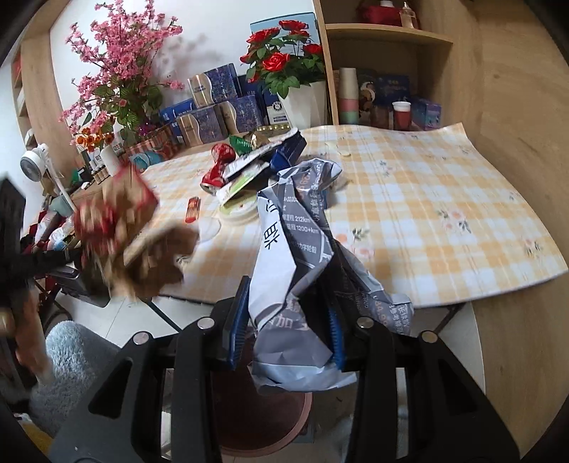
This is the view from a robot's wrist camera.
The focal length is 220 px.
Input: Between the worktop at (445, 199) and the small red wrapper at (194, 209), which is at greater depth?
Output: the small red wrapper
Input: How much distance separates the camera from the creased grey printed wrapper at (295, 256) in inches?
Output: 3.7in
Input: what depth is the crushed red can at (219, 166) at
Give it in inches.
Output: 15.8in
